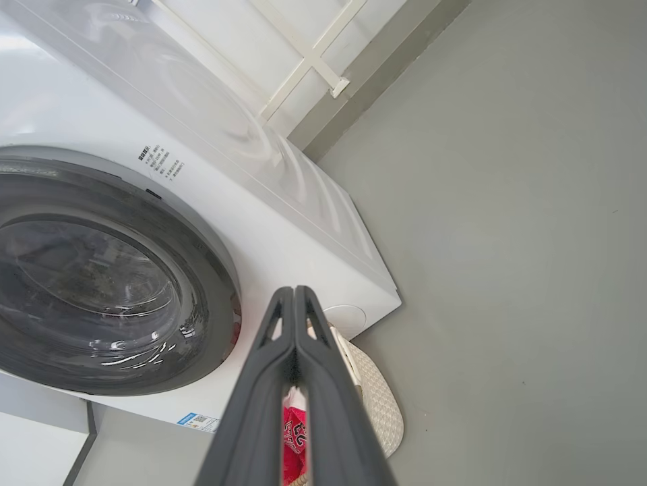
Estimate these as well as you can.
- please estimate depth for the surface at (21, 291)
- About 0.495 m
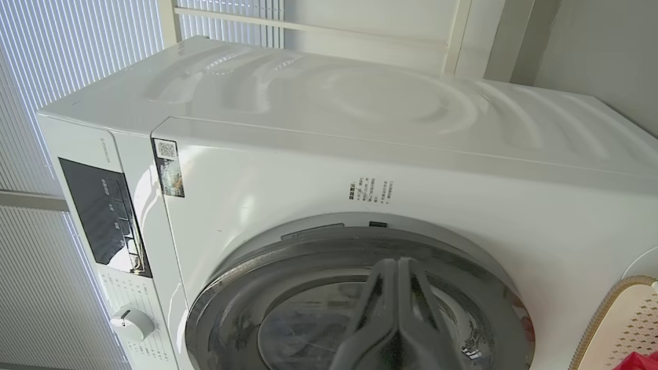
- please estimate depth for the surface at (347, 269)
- About 0.444 m
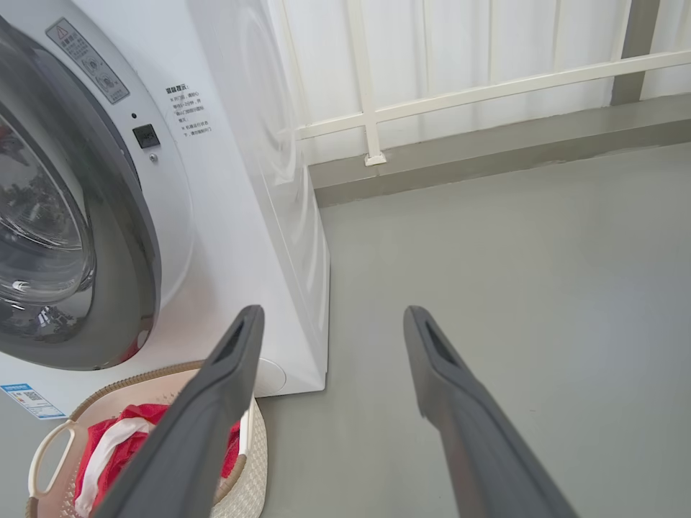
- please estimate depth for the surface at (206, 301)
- About 0.483 m
